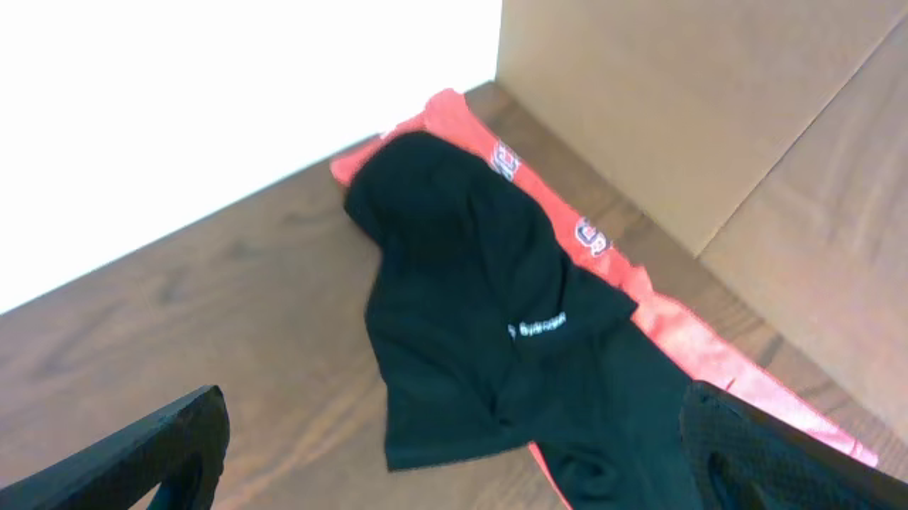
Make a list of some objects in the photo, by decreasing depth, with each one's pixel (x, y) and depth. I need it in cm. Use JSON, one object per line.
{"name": "red cloth", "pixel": [687, 339], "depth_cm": 49.7}
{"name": "black cloth", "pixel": [485, 336], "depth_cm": 49.6}
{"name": "cardboard box", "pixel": [684, 106], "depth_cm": 48.3}
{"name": "cardboard box", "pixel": [819, 248], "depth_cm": 43.5}

